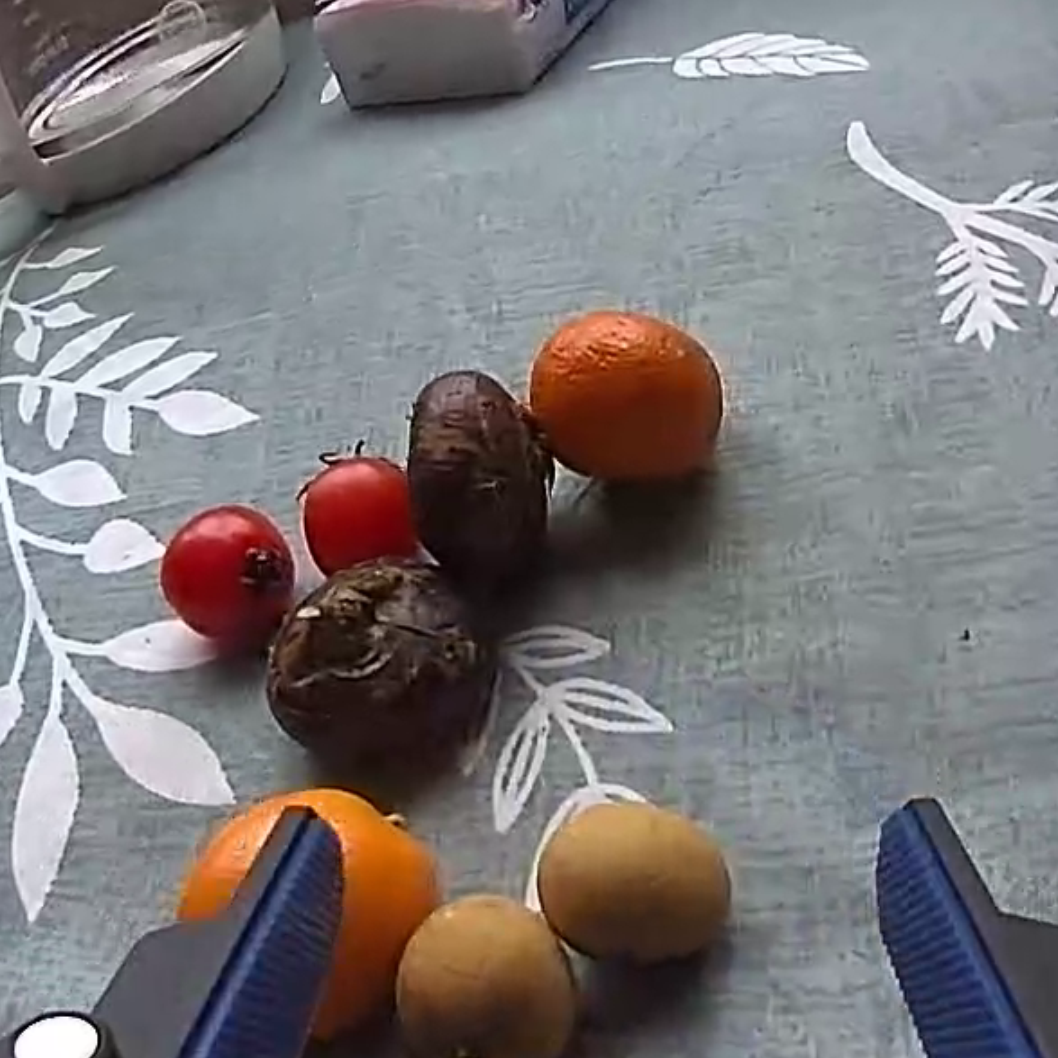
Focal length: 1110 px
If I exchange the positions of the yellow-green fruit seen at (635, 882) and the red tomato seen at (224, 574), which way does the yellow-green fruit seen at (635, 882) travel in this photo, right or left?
left
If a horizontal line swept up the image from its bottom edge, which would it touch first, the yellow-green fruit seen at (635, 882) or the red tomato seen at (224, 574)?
the yellow-green fruit
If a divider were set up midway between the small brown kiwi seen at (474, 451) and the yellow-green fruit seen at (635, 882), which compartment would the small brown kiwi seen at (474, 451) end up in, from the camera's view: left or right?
left
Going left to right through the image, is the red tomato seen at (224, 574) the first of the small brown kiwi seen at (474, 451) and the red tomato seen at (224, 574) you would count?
yes
